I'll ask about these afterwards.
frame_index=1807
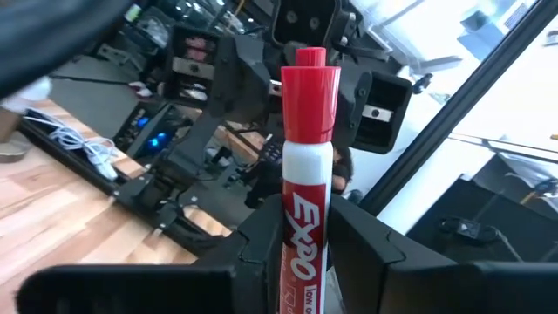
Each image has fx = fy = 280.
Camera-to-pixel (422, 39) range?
3.79m
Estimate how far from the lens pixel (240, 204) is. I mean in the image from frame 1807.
2.84m
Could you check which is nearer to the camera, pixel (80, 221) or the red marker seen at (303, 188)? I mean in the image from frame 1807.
the red marker seen at (303, 188)
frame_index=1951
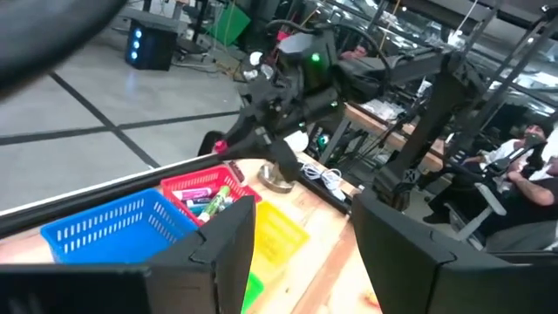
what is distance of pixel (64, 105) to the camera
2.08m
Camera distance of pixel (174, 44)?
3.46m
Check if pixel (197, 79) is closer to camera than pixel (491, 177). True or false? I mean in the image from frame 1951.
false
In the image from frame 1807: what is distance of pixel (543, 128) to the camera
2.45m
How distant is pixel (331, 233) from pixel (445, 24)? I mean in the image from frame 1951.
4.42m
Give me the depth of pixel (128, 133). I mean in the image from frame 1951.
2.12m
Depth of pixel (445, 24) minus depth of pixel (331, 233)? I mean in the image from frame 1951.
3.26m
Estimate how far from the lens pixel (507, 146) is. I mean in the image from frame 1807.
2.77m
